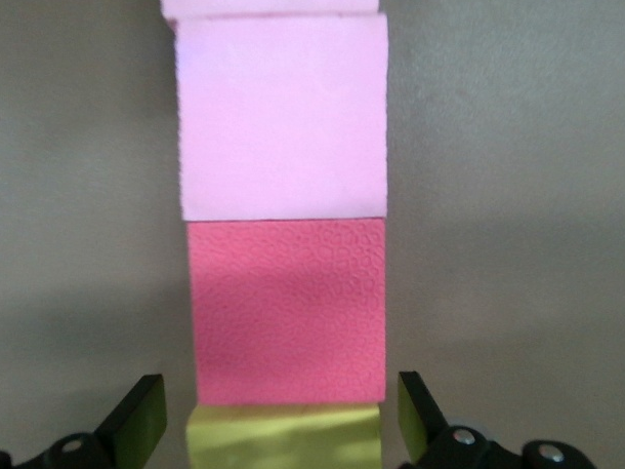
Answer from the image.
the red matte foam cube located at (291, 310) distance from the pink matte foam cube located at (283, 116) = 6 cm
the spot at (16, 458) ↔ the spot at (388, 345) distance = 18 cm
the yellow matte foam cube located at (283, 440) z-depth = 13 cm
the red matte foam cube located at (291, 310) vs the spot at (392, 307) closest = the red matte foam cube located at (291, 310)
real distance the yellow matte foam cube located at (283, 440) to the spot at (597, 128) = 18 cm
